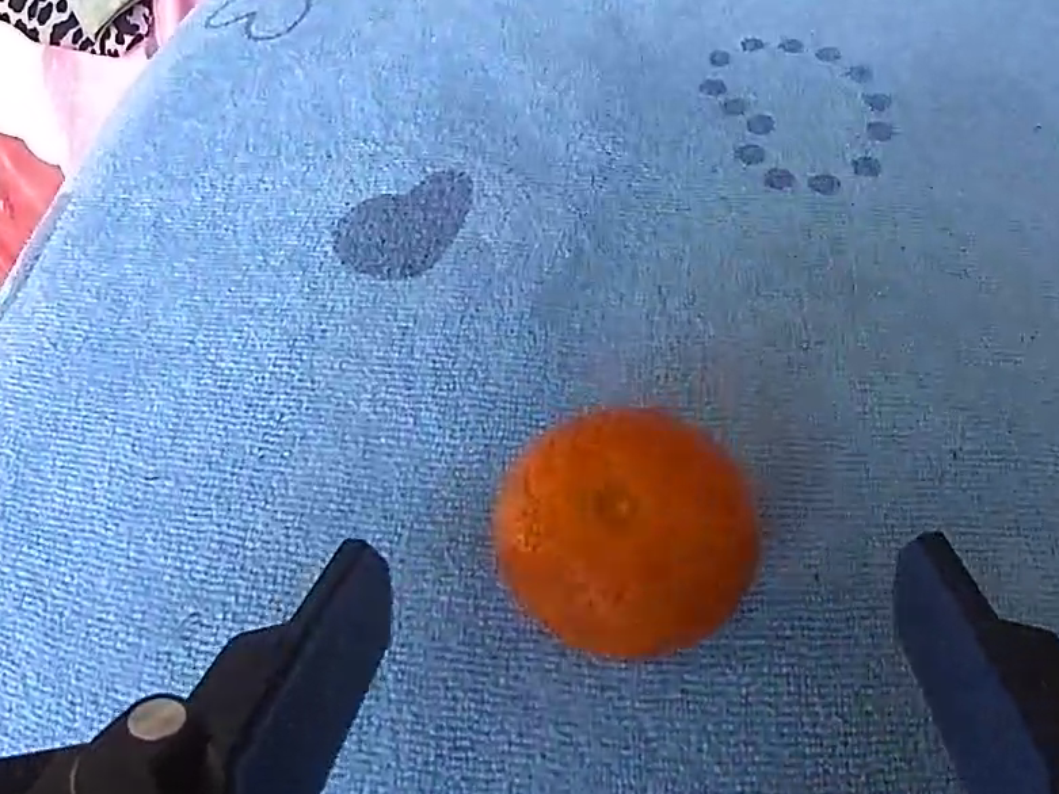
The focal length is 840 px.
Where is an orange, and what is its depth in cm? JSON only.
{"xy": [624, 519], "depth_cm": 11.2}
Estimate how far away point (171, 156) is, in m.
0.205
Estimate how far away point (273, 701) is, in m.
0.075
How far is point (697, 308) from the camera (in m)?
0.172
